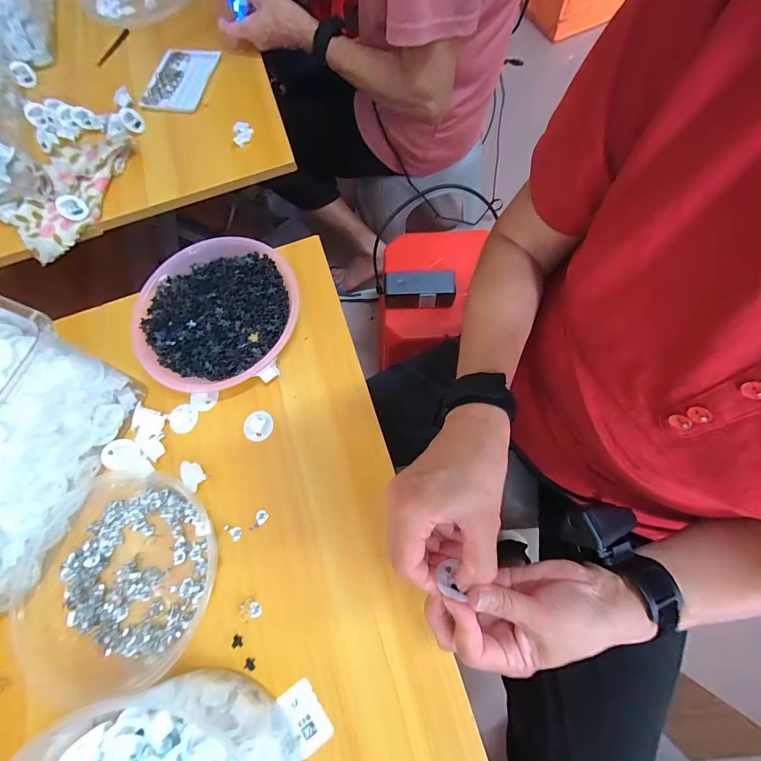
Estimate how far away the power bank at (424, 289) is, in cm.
65.6
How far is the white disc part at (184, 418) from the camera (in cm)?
39.1
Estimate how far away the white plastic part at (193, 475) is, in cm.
36.7
